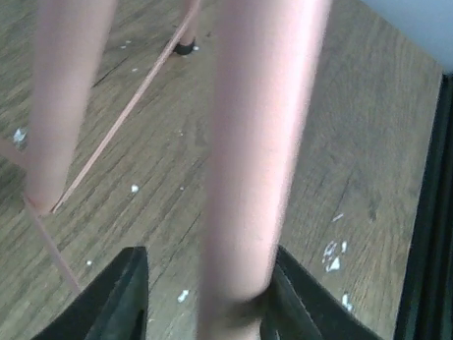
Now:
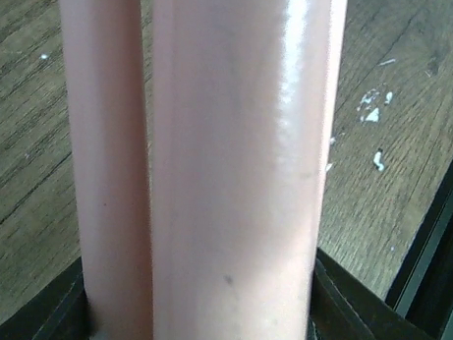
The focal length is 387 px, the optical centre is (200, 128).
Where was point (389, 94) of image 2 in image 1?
[344, 244]
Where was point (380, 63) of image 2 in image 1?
[333, 219]
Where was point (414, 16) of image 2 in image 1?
[350, 176]
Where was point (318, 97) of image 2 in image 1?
moved
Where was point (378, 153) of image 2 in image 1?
[345, 296]
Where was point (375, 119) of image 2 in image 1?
[337, 267]
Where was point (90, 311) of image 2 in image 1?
on the gripper
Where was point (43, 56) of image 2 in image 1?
[88, 262]
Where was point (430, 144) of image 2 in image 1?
[383, 280]
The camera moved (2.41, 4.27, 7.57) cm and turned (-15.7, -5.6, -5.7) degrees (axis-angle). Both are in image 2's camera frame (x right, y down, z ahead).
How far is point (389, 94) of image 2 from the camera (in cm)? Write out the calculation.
Match in image 1: (344, 244)
Lens distortion: small
With the camera's turn undone = (344, 244) rotated by (15.7, 5.6, 5.7) degrees = (374, 152)
Disparity in y = 152 - 94 = 58 px
Pixels from centre = 152 - 128 = 24 px
Depth = (focal length * move down - pixels from centre * move ahead) / disparity = (387 * 4.27 - 24 * 7.57) / 58 = (1652.49 - 181.68) / 58 = 1470.81 / 58 = 25.4 cm
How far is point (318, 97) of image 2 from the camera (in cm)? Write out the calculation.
Match in image 1: it moved, so can't triangulate
Estimated depth ~ 6.1 cm
